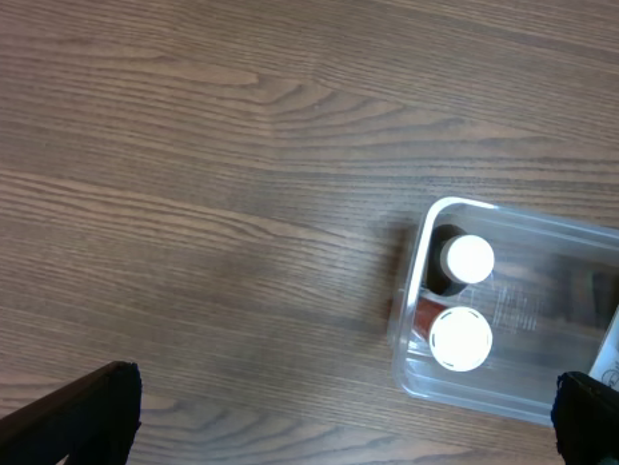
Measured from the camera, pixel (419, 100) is 38.1 centimetres away.
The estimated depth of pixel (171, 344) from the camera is 36.8 centimetres.
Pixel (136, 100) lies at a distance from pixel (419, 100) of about 24.5 centimetres.
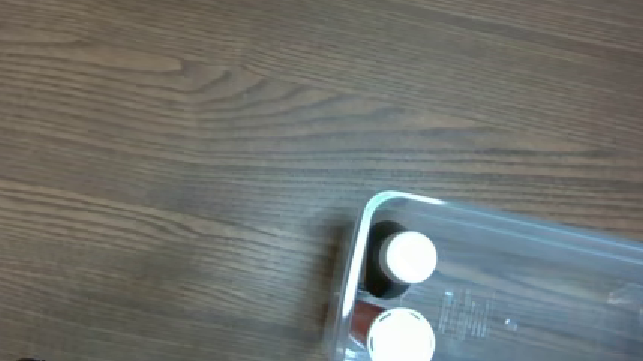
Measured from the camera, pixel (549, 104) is 44.2 centimetres away.
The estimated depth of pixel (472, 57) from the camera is 43.8 centimetres.
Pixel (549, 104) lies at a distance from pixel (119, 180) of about 36.7 centimetres.
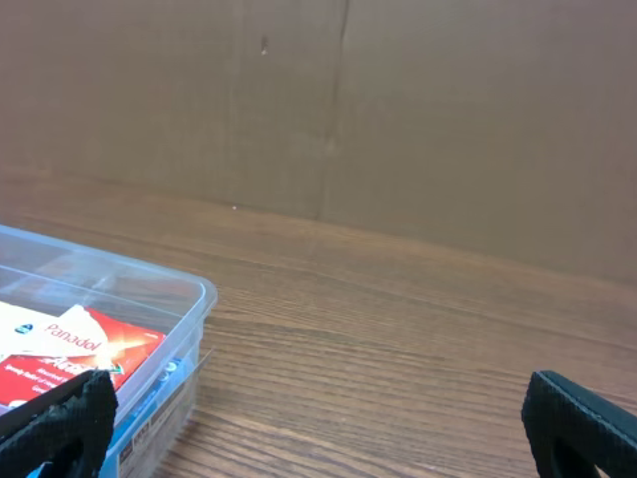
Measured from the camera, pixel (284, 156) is 60.9 centimetres away.
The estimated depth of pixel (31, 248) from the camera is 31.2 centimetres.
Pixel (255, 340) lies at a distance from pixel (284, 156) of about 30.5 centimetres.
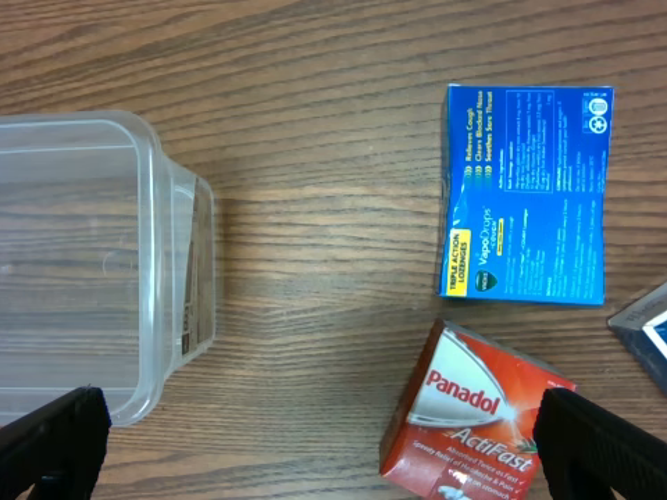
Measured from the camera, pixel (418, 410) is 23.4 centimetres away.
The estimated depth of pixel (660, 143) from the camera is 25.5 centimetres.
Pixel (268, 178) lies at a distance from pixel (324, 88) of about 6.5 centimetres.
